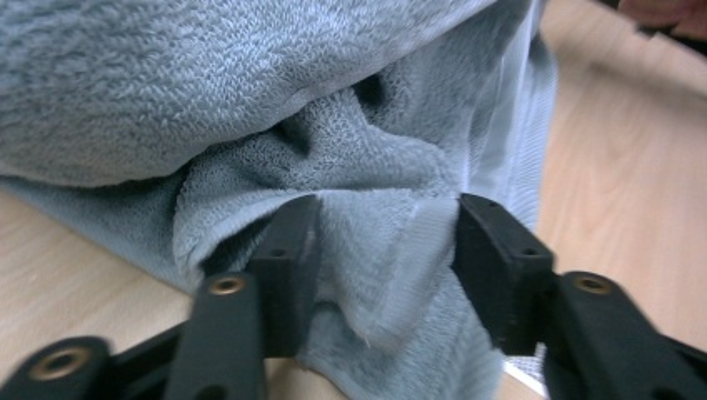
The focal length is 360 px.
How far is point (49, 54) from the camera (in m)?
0.07
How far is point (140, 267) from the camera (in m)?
0.11
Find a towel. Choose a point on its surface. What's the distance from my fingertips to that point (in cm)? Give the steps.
Where the fingertips would meet: at (384, 224), depth: about 11.4 cm
Towel: at (195, 112), depth: about 8.1 cm
Ahead = object depth - fingertip depth = 8.1 - 11.4 = -3.3 cm
Right of the fingertips: about -4.5 cm
Down from the fingertips: about -2.7 cm
Straight-line distance = sqrt(ahead^2 + right^2 + down^2) = sqrt((-3.3)^2 + (-4.5)^2 + (-2.7)^2) = 6.2 cm
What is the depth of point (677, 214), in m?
0.23
